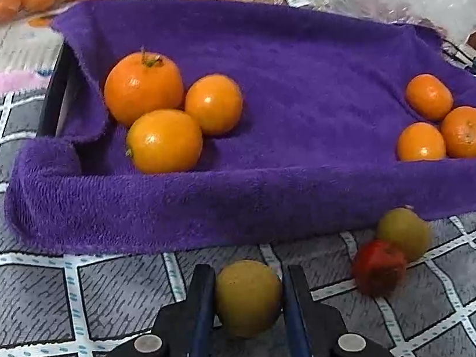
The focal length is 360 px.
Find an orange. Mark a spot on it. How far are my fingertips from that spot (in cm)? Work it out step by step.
Where the fingertips would meet: at (247, 278), depth: about 13.1 cm
Orange: at (164, 139), depth: about 15.1 cm
Forward = object depth - fingertip depth = 15.1 - 13.1 = 2.0 cm
Right of the fingertips: about -3.6 cm
Down from the fingertips: about -5.4 cm
Straight-line distance = sqrt(forward^2 + right^2 + down^2) = sqrt(2.0^2 + (-3.6)^2 + (-5.4)^2) = 6.8 cm
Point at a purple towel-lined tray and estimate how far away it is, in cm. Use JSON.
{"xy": [306, 155], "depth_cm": 20.0}
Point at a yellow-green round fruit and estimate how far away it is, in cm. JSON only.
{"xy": [248, 288], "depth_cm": 10.7}
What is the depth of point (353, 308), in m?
0.143
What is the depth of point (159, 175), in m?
0.127
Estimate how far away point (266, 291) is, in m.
0.108
